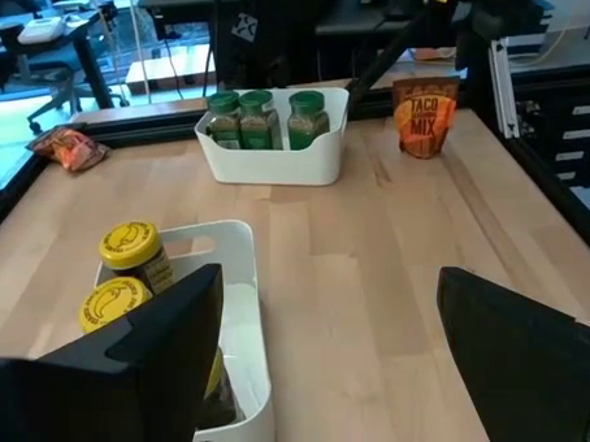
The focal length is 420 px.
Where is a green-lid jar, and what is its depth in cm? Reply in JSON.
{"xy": [308, 122], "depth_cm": 52.4}
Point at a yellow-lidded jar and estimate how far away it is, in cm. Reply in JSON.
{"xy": [131, 252], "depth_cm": 33.2}
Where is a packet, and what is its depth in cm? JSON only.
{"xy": [424, 95], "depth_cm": 53.8}
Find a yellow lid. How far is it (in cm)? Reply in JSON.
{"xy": [120, 293], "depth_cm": 29.6}
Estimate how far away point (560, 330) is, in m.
0.07
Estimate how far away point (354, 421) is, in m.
0.32
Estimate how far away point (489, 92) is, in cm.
64.0
